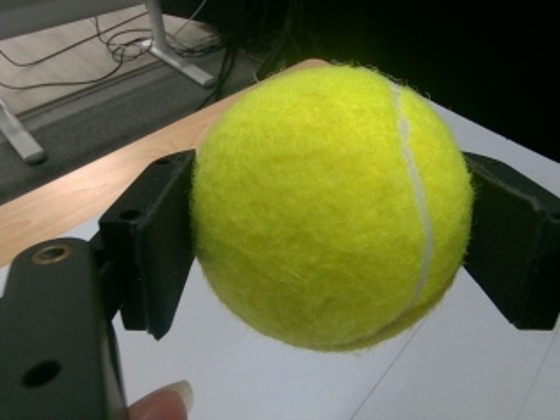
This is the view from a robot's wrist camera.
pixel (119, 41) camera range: 2.1 metres
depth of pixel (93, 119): 1.6 metres
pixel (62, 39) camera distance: 2.0 metres
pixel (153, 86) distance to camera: 1.8 metres
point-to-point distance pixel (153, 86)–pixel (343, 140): 1.9 metres
